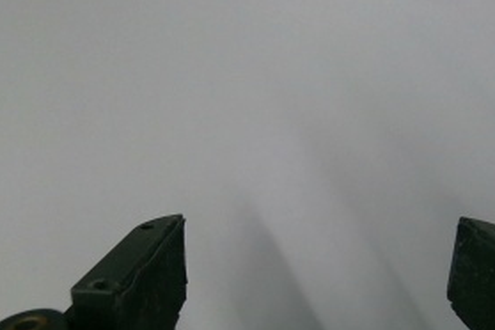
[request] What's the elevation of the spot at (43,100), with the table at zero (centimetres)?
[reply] 0.0 cm
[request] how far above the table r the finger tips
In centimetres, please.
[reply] 2.3 cm
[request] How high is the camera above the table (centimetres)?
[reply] 13.0 cm
